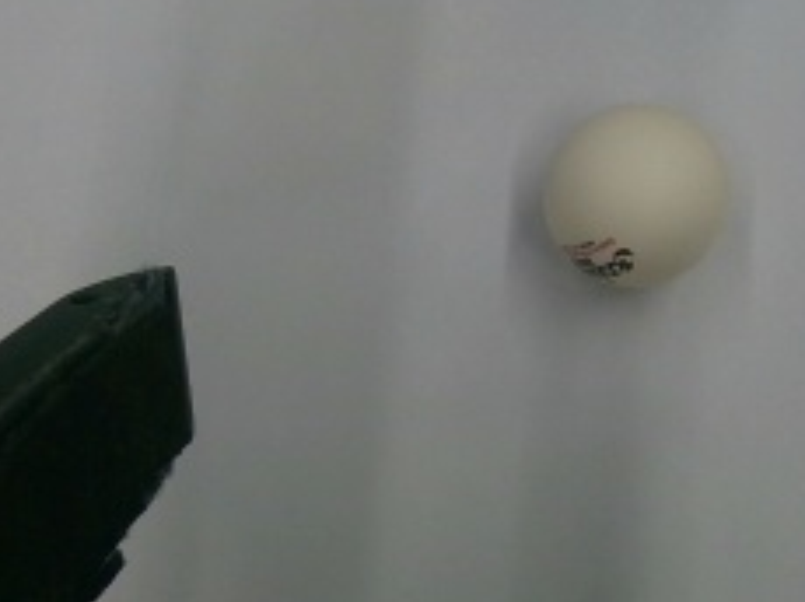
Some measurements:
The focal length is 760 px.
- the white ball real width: 3.8cm
